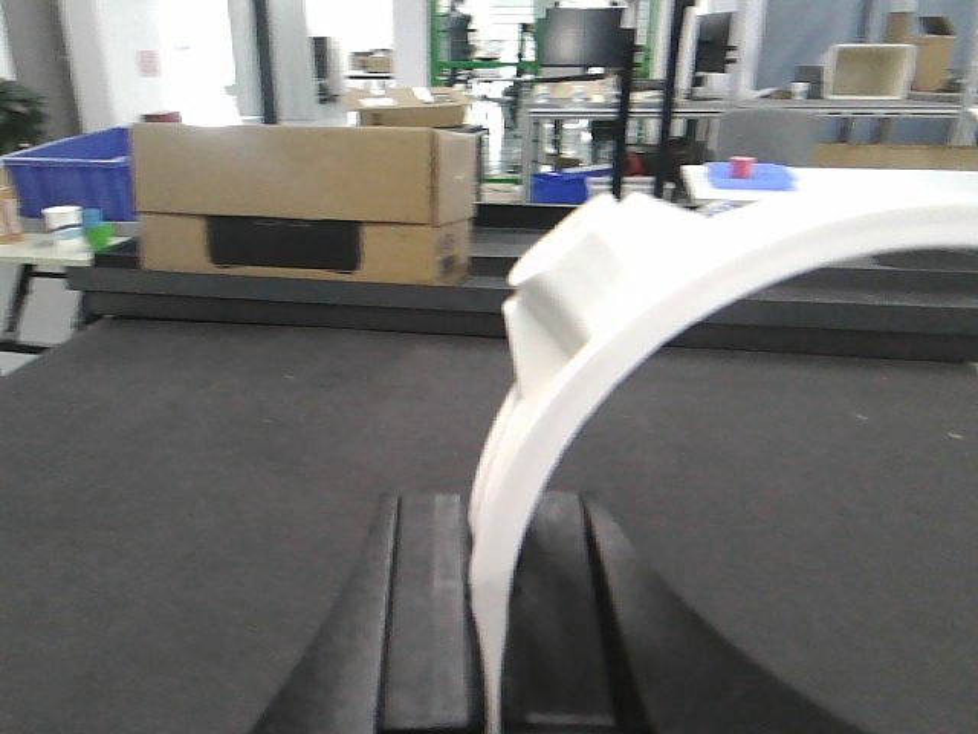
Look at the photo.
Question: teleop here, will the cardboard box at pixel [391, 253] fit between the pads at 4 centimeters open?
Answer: Nope

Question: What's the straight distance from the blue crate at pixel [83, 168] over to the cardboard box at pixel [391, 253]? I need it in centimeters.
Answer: About 105.4 centimeters

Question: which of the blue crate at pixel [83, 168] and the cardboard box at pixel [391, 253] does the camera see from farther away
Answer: The blue crate

